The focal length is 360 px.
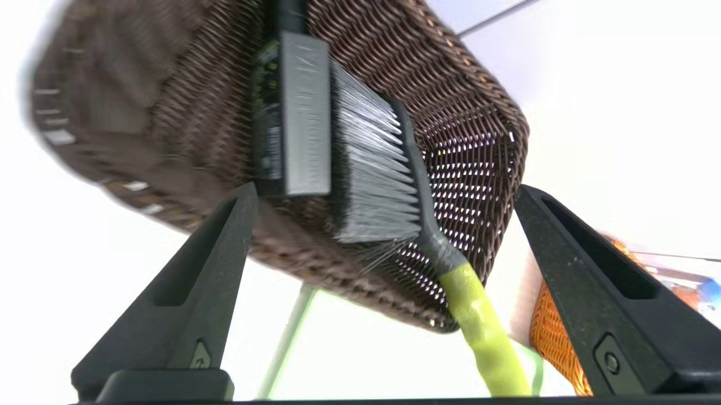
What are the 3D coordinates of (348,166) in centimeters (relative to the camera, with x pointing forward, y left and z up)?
(24.2, 0.8, 2.5)

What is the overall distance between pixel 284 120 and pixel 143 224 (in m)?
0.12

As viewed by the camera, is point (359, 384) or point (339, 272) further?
point (359, 384)

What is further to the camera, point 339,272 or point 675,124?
point 675,124

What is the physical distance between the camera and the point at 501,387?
23.2 cm

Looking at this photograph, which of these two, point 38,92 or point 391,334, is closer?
point 38,92

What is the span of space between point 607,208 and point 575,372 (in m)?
0.19

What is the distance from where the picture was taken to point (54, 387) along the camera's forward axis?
21.9 centimetres

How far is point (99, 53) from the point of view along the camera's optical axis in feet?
0.53

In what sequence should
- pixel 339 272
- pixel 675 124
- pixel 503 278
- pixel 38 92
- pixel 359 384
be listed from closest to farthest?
pixel 38 92
pixel 339 272
pixel 675 124
pixel 359 384
pixel 503 278

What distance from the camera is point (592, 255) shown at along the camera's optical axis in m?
0.09

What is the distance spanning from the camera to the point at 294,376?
304mm

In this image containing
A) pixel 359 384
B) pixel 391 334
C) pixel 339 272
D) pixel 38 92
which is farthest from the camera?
pixel 391 334

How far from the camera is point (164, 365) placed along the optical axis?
61 mm

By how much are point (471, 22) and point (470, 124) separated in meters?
0.09

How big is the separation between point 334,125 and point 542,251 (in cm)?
17.2

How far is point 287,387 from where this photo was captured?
300 mm

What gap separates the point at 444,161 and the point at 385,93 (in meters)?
0.09

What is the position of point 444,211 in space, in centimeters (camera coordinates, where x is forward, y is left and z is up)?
(33.1, -7.7, -0.6)

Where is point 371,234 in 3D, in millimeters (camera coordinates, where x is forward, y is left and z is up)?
(248, -8, -20)

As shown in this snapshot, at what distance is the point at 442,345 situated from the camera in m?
0.40

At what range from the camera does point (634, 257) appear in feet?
1.62

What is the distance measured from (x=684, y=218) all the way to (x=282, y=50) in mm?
423
